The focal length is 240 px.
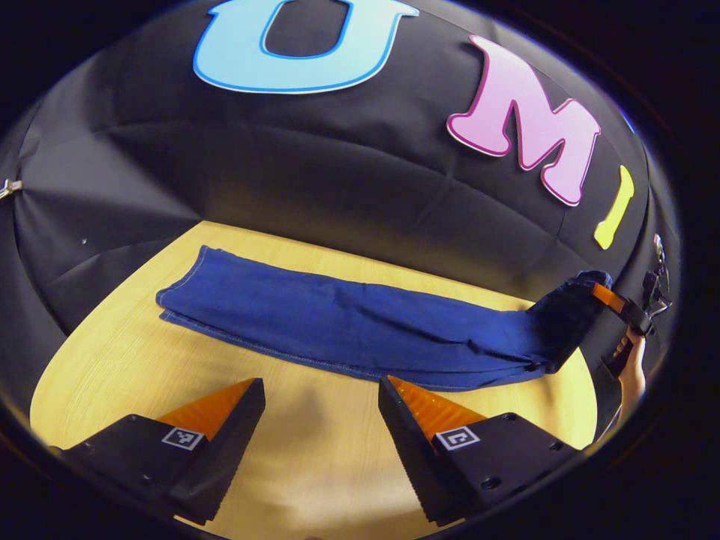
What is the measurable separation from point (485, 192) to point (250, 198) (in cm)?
44.2

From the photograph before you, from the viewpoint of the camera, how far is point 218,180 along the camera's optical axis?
1.241ft

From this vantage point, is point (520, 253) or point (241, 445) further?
point (520, 253)

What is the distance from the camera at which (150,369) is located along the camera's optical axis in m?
0.185

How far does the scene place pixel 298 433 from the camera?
0.202 meters

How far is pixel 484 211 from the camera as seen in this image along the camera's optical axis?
0.396m

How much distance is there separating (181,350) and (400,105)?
18.88 inches

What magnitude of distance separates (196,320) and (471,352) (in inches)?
18.14

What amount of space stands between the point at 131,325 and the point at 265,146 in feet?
1.247

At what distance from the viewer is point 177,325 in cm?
25.2

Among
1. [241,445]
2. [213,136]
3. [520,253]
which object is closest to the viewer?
[241,445]

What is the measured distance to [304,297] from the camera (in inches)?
14.55

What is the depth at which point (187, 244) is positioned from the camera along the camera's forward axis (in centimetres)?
39.7

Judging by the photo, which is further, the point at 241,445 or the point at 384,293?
the point at 384,293

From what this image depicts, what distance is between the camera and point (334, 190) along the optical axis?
39.4cm

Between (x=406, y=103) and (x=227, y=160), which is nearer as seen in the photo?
(x=406, y=103)

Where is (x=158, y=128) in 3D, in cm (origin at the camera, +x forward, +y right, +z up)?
(25.2, -36.2, 31.6)

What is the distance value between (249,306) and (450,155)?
402 mm

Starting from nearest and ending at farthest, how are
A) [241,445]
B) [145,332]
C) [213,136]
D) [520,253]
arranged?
[241,445] < [145,332] < [213,136] < [520,253]

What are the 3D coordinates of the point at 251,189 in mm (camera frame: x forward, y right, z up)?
(399, -201, 177)

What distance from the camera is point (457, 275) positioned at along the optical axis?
1.808 ft

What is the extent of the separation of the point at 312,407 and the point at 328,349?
0.320ft

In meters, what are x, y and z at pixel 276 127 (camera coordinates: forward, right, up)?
(0.292, -0.118, 0.251)
